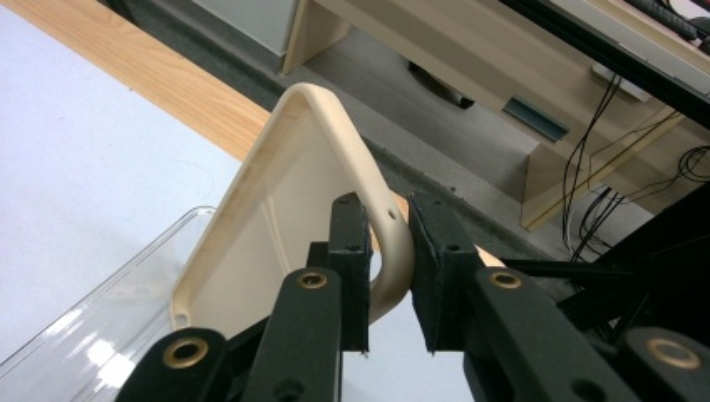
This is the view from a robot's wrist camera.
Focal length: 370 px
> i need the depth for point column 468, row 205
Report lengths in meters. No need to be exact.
1.44 meters
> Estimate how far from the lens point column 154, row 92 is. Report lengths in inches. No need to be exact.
14 inches
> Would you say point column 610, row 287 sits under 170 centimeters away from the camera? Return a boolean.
true
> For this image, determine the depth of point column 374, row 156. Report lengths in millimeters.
1414 millimeters
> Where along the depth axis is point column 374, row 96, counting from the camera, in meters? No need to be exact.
1.67 meters
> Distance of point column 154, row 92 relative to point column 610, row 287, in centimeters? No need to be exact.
122 centimeters
